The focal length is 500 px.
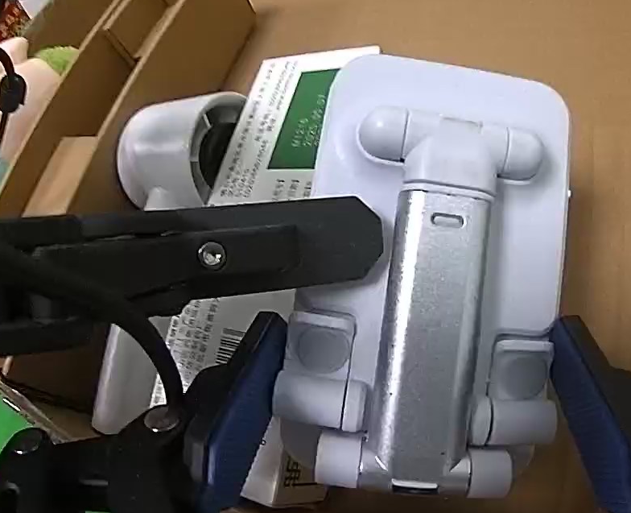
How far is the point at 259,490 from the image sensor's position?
0.480ft

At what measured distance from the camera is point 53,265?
78 mm

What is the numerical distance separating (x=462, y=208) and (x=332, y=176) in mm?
35

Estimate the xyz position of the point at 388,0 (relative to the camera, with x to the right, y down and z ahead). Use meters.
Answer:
(0.040, -0.155, 0.272)

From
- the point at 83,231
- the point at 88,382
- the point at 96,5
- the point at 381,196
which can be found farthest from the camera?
the point at 96,5

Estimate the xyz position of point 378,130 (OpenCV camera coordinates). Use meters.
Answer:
(0.015, -0.030, 0.116)

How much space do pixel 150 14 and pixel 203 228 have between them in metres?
0.268

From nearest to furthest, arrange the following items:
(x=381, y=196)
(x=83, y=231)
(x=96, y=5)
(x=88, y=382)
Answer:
(x=83, y=231), (x=381, y=196), (x=88, y=382), (x=96, y=5)

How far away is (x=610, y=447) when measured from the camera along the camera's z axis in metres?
0.074

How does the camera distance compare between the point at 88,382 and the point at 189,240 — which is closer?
the point at 189,240

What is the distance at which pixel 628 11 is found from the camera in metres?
0.197

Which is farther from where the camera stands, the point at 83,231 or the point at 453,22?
the point at 453,22

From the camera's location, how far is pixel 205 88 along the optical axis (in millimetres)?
281

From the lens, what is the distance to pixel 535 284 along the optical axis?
4.38 inches

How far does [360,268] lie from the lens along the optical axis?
11.3 centimetres

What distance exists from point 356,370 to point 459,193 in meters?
0.047

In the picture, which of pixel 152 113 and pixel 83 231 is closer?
pixel 83 231

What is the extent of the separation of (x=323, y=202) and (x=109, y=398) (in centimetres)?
12.0

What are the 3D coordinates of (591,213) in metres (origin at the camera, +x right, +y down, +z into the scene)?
(0.106, -0.015, 0.172)

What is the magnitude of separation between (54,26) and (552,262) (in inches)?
15.31

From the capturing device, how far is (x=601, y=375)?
8.7 cm

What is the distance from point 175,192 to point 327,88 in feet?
0.256

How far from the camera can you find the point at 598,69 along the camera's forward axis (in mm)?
193
